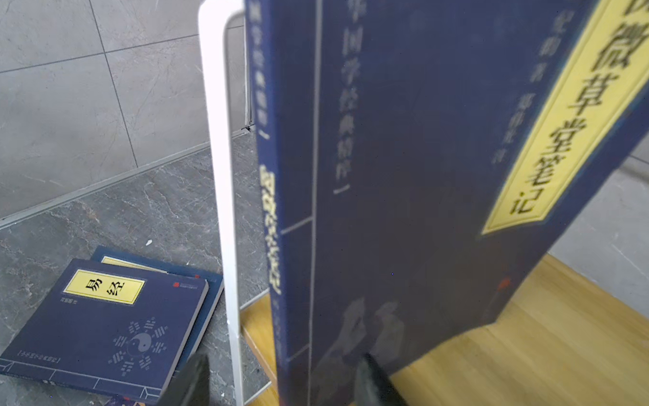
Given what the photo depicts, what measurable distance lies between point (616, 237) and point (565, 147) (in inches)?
12.60

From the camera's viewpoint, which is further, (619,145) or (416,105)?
(619,145)

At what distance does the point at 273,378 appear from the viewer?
16.5 centimetres

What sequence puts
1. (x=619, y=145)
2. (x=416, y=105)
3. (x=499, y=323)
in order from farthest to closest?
(x=499, y=323) → (x=619, y=145) → (x=416, y=105)

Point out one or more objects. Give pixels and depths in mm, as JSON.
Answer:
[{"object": "upright navy book", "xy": [414, 145], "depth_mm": 82}]

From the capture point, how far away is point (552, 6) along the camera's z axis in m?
0.08

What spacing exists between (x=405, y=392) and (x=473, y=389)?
1.38 inches

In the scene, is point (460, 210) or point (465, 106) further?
point (460, 210)

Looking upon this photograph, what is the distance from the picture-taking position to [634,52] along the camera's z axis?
10.3cm

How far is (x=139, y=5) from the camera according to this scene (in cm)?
46.4

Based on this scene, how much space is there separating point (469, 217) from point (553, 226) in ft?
0.22

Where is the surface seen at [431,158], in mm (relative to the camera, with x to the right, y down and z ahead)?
(28, -11, 89)

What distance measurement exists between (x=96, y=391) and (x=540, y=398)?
13.90 inches

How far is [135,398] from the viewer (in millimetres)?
292

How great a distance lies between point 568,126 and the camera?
11.3cm

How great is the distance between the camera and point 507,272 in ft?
0.55

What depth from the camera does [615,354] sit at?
0.20 metres

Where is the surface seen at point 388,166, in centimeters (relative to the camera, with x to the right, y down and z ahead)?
(1.5, -0.8, 8.1)
